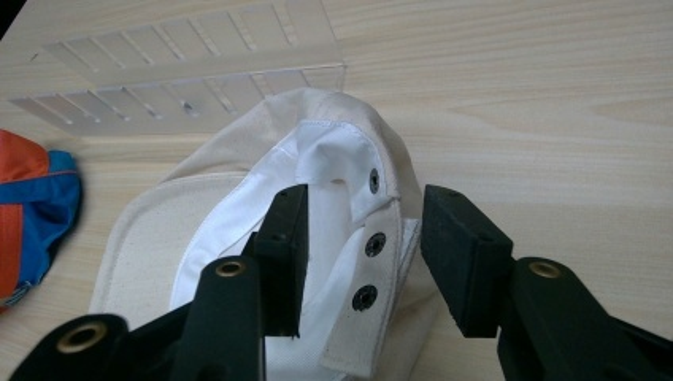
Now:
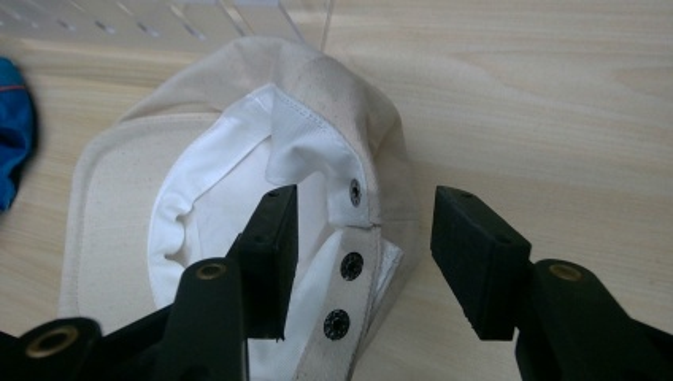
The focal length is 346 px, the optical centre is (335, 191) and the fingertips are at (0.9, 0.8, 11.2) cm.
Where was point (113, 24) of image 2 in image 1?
[161, 110]
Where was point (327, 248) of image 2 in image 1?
[349, 246]
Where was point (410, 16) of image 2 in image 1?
[409, 86]
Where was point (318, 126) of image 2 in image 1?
[338, 126]
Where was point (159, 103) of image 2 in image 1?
[195, 165]
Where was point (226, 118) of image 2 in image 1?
[253, 174]
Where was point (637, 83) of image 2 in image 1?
[619, 114]
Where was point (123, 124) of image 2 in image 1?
[161, 185]
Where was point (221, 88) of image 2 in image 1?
[250, 144]
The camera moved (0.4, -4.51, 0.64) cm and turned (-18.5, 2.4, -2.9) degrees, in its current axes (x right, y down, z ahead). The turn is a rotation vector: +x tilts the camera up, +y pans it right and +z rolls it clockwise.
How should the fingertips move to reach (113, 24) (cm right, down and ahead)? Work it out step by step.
Same point in image 1: (161, 110)
Lens distortion: small
Corrected for the turn = (161, 110) rotated by (18.5, -2.4, 2.9) degrees = (122, -38)
Parallax in y = -38 - 24 = -62 px
Pixels from centre = -38 - 191 = -229 px
Depth = (focal length * move down - pixels from centre * move ahead) / parallax = (346 * (-4.51) - (-229) * 0.64) / (-62) = (-1560.46 - (-146.56)) / (-62) = -1413.9 / (-62) = 22.8 cm
Right of the camera: about -14.8 cm
Down from the camera: about -11.1 cm
From the fingertips = (right, down, depth) - fingertips = (-14.8, -11.1, 22.8) - (0.9, 0.8, 11.2) = (-15.7, -11.9, 11.6) cm
Would the fingertips close on that exact spot? no
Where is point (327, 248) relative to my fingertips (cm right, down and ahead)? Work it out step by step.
Same point in image 1: (349, 246)
Lens distortion: small
Corrected for the turn = (349, 246) rotated by (18.5, -2.4, 2.9) degrees = (334, 134)
Parallax in y = 134 - 248 = -114 px
Pixels from centre = 134 - 191 = -57 px
Depth = (focal length * move down - pixels from centre * move ahead) / parallax = (346 * (-4.51) - (-57) * 0.64) / (-114) = (-1560.46 - (-36.48)) / (-114) = -1523.98 / (-114) = 13.4 cm
Right of the camera = (x - centre x) * depth / focal length = (327 - 335) * 13.4 / 346 = -0.3 cm
Down from the camera = (y - centre y) * depth / focal length = (248 - 191) * 13.4 / 346 = 2.2 cm
From the fingertips = (right, down, depth) - fingertips = (-0.3, 2.2, 13.4) - (0.9, 0.8, 11.2) = (-1.2, 1.4, 2.2) cm
Would the fingertips close on that exact spot? no
